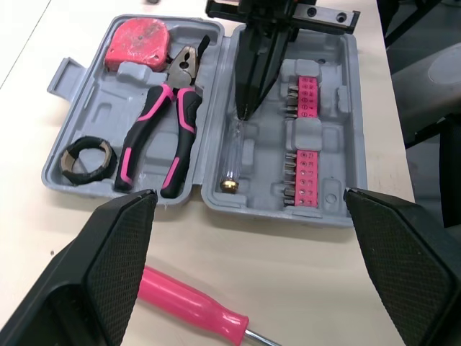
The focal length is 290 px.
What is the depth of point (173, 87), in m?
0.25
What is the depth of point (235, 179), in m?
0.21
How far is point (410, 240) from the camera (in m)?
0.07
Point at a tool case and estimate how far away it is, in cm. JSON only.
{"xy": [106, 99], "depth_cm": 26.3}
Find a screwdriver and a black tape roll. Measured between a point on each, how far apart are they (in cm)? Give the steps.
Screwdriver: at (162, 291), depth ≈ 19.1 cm
Black tape roll: at (88, 142), depth ≈ 23.6 cm
Offset across the image ≈ 12.8 cm
Depth offset = 23.6 - 19.1 = 4.5 cm
Total distance = √(offset across the image² + depth offset²) = √(12.8² + 4.5²) = 13.6 cm
